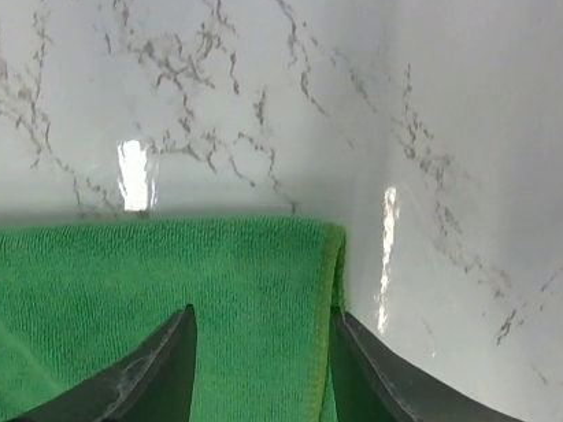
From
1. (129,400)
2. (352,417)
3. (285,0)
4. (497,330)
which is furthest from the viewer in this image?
(497,330)

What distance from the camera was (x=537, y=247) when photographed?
17.9 cm

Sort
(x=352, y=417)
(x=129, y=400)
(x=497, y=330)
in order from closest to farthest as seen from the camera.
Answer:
(x=129, y=400)
(x=352, y=417)
(x=497, y=330)

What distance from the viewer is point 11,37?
0.174 meters

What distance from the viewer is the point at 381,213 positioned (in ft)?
0.589

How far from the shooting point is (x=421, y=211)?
0.179 metres

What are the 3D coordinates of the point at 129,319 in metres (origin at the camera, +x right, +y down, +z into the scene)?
(-0.055, 0.039, 0.189)

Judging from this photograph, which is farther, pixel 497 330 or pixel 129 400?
pixel 497 330

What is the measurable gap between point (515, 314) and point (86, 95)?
163 millimetres

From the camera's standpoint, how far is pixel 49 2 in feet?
0.560

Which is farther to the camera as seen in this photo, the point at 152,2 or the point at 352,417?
the point at 152,2

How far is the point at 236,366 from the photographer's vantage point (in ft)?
0.625

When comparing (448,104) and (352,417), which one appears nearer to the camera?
(352,417)

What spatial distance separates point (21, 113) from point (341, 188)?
11.0cm

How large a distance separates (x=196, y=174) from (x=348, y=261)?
2.34 inches

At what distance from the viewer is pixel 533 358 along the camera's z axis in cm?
18.8

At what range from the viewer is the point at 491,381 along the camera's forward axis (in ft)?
0.627

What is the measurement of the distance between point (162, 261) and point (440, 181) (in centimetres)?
9.6

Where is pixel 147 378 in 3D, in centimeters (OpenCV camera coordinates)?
(-2.4, 3.0, 9.4)

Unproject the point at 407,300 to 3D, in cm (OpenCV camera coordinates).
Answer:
(4.4, 3.1, 18.6)

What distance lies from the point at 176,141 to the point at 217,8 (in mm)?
43

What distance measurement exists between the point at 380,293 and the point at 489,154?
58 mm

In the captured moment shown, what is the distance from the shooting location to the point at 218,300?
7.28 inches
